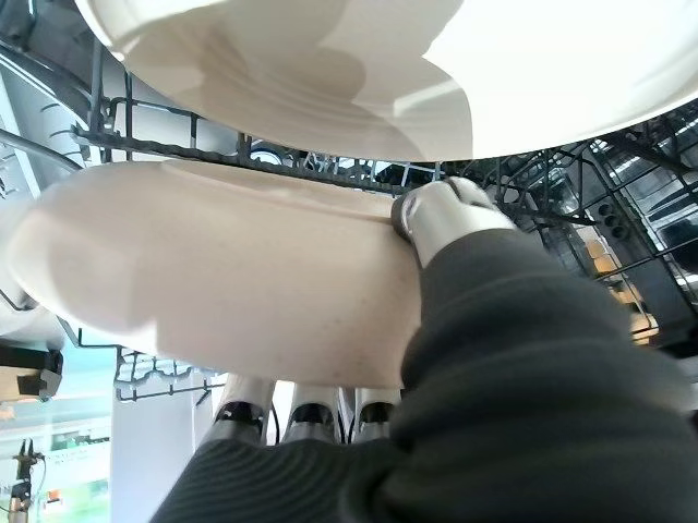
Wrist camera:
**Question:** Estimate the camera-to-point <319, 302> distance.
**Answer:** approx. 90 mm

